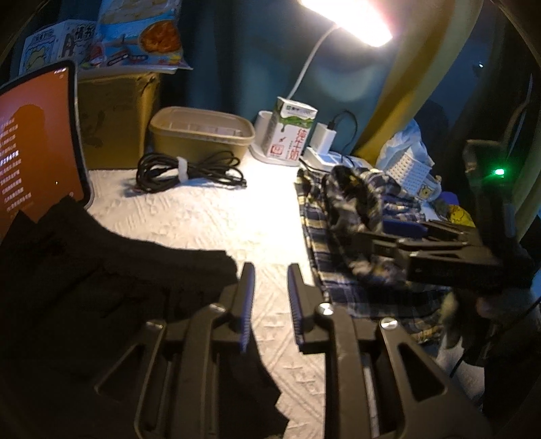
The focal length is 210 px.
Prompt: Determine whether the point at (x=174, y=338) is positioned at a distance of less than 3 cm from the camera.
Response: no

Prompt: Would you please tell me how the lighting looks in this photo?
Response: A bright lamp lights the table from above, while the edges of the scene are rather dark.

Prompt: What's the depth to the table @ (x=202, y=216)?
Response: 22.6 cm

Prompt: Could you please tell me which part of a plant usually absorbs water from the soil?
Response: The roots

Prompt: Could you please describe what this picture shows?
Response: A white table holds dark clothing, a bundled black cable, a plastic container, a small carton and a lamp, with black gripper fingers in the foreground and another gripper at the right.

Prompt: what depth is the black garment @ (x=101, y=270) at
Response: 11.6 cm

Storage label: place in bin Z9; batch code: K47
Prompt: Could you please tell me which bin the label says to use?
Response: Bin Z9

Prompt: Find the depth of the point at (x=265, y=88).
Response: 32.0 cm

